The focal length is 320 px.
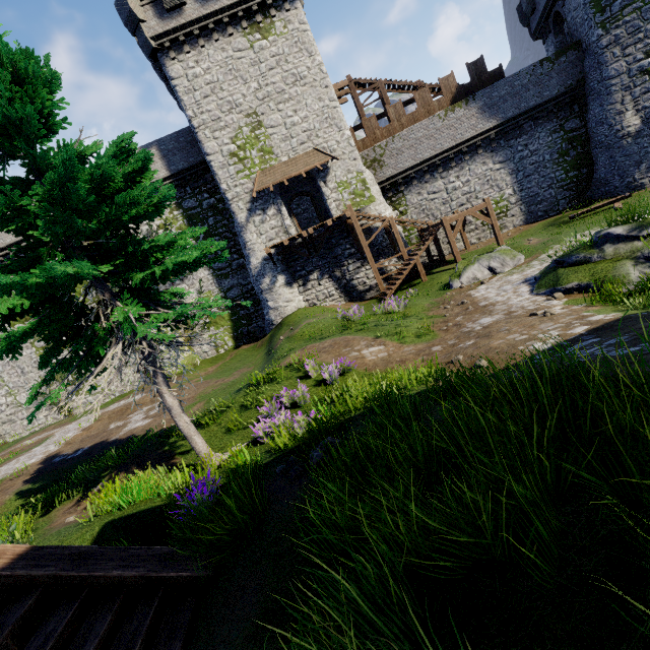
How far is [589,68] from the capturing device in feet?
68.1

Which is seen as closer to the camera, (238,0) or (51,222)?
(51,222)

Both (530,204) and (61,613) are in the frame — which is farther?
(530,204)

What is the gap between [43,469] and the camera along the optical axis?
586 inches

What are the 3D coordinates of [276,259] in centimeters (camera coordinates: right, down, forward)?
(-347, -471, 2336)

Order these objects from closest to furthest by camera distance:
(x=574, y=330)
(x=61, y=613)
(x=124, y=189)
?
(x=61, y=613) < (x=124, y=189) < (x=574, y=330)

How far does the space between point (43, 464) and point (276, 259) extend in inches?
671

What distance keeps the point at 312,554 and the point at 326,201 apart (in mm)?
22726

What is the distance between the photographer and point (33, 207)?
5.41 meters

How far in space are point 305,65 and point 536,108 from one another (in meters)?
16.3

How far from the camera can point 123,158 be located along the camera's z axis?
7.48 metres

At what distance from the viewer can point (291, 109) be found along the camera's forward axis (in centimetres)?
2195

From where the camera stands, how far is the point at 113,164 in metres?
5.74

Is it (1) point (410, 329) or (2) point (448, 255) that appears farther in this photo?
(2) point (448, 255)

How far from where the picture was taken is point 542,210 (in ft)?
80.5

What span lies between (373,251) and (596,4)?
62.9 ft

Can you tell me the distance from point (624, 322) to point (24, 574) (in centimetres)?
995

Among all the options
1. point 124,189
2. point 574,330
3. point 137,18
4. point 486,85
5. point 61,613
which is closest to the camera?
point 61,613

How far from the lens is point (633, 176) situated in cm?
2084

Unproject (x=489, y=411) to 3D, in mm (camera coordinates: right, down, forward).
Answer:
(1132, 599, 2242)

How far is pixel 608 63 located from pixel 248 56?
73.9ft

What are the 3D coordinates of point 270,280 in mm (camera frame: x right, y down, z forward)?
(-3832, -3116, 22922)

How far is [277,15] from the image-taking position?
2106 centimetres
